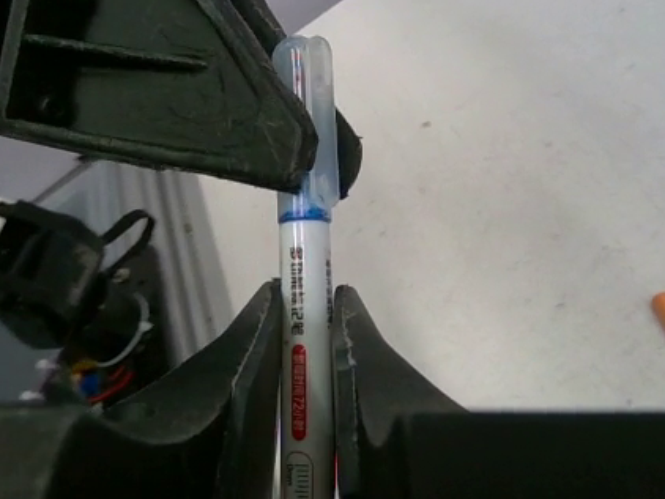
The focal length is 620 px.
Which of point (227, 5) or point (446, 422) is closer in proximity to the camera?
point (446, 422)

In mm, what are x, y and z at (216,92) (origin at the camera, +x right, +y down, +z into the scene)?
(-24, -33, 130)

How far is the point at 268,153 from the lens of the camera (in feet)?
0.420

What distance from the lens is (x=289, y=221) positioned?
5.48 inches

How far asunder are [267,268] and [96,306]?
0.131 metres

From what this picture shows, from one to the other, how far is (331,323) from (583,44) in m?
0.383

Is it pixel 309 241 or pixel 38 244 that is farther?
pixel 38 244

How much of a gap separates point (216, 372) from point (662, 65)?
40.1 cm

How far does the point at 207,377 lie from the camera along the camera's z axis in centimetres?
9.1

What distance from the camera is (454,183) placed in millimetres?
427

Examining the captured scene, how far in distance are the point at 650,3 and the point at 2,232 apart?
18.52 inches

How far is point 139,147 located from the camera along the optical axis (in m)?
0.136

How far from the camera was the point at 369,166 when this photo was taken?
0.477 metres

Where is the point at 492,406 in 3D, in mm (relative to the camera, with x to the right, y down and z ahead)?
(87, 85, 335)

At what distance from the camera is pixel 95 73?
14.4 cm

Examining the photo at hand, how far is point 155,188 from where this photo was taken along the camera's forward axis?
0.617 meters

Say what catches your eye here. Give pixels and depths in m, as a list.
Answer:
- translucent blue pen cap [323, 98]: 0.141 m
